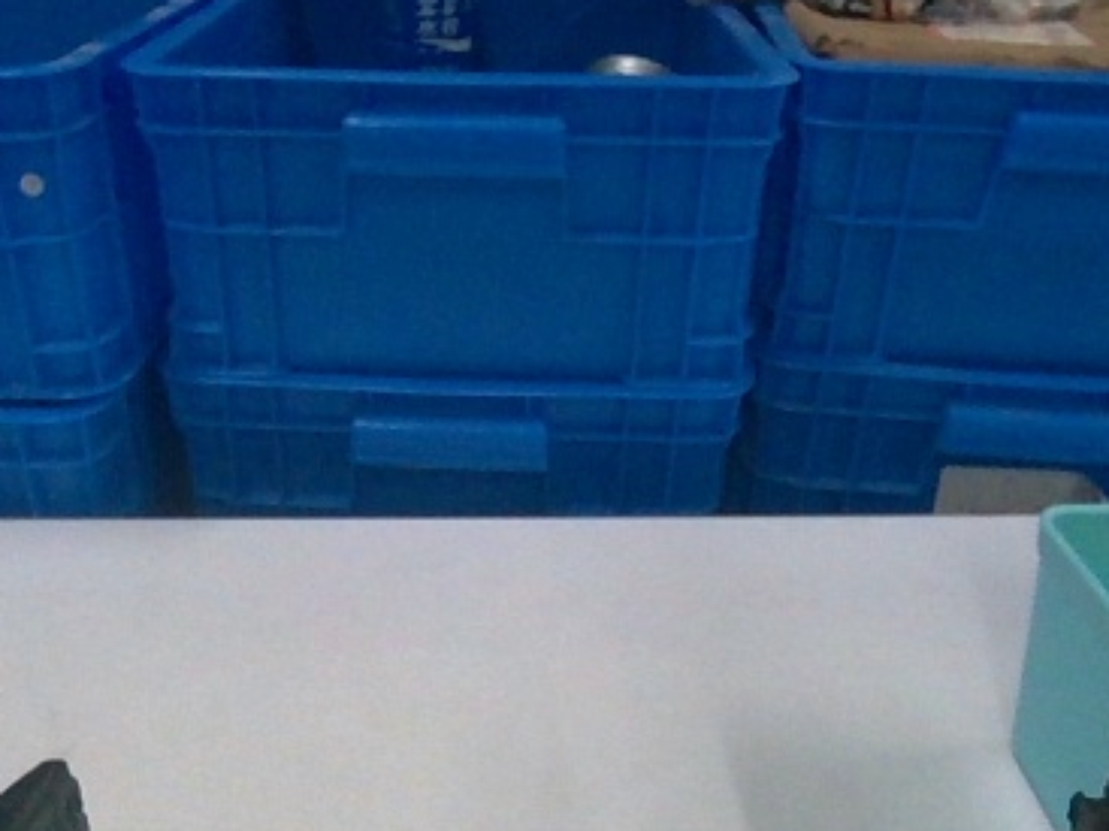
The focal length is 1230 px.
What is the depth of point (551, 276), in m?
0.607
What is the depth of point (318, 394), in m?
0.638
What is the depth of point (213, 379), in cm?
63.6
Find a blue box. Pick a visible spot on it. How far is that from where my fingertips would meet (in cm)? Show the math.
Where the fingertips would meet: pixel (594, 777), depth: about 10.0 cm
Blue box: pixel (530, 216), depth: about 59.0 cm
Ahead = object depth - fingertip depth = 59.0 - 10.0 = 49.0 cm
Right of the fingertips: about 1.2 cm
Down from the fingertips: about -16.1 cm
Total distance = sqrt(ahead^2 + right^2 + down^2) = sqrt(49.0^2 + 1.2^2 + (-16.1)^2) = 51.6 cm
